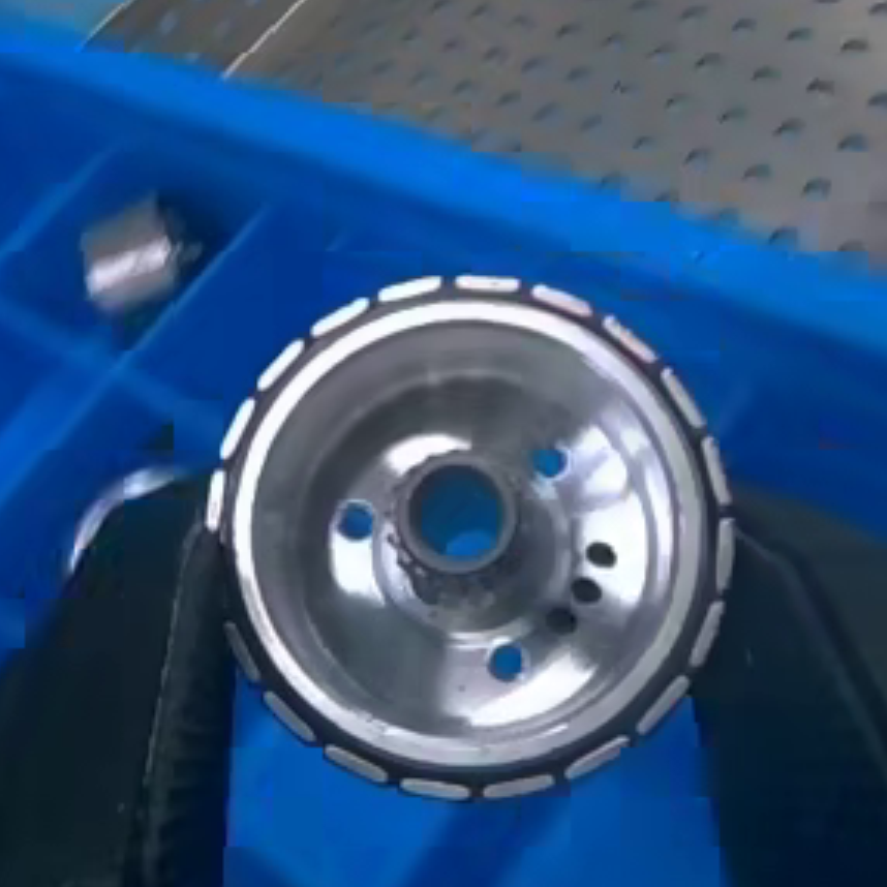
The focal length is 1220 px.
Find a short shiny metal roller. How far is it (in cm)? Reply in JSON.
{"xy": [401, 640], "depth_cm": 9.6}
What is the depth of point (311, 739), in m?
0.09
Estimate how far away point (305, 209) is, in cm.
27.8
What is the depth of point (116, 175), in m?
0.32
